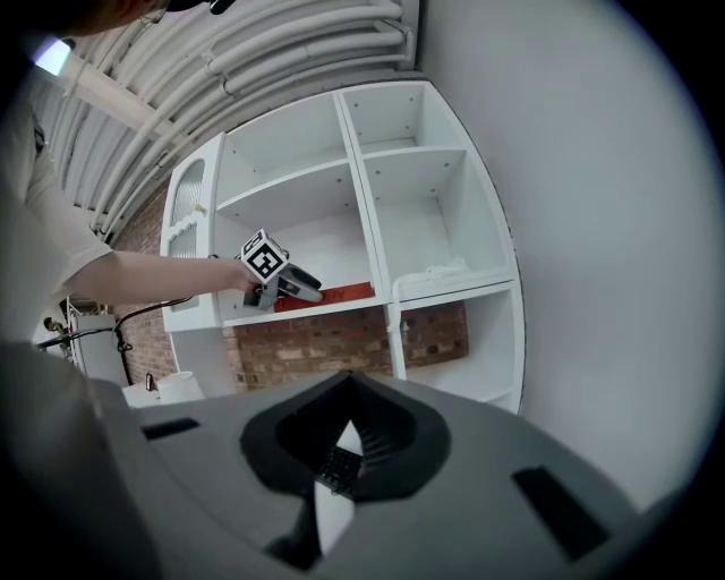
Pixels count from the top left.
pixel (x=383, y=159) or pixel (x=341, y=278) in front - Pixel (x=383, y=159)
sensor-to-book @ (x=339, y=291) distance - 39.4 centimeters
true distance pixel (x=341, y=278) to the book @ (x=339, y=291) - 17.9 centimeters
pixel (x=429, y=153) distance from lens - 31.8 centimeters
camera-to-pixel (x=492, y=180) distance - 57.0 centimeters
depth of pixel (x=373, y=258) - 32.1 centimeters
